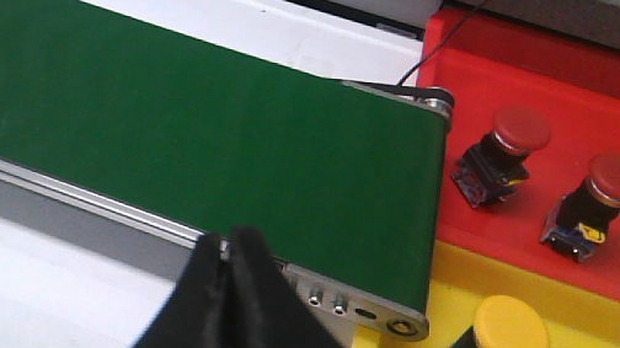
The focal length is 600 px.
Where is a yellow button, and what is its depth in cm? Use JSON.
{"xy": [512, 336], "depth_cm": 30.7}
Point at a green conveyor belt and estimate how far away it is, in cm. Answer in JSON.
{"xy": [210, 137], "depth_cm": 38.2}
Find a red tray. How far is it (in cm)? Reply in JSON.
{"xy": [498, 63], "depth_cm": 56.3}
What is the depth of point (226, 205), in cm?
35.0
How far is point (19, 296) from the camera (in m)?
0.374
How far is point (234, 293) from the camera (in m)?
0.089
